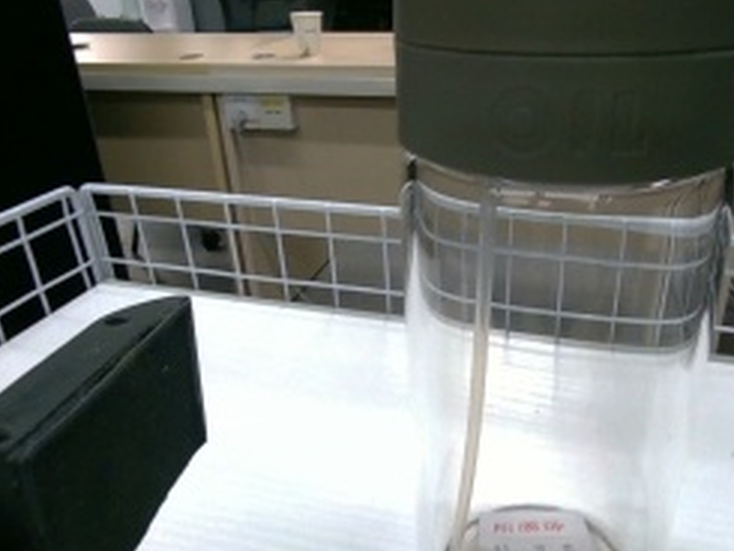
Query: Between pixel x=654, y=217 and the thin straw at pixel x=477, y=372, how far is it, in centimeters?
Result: 4.0
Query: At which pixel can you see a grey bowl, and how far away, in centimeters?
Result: grey bowl not visible
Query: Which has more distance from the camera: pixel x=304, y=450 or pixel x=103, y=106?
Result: pixel x=103, y=106
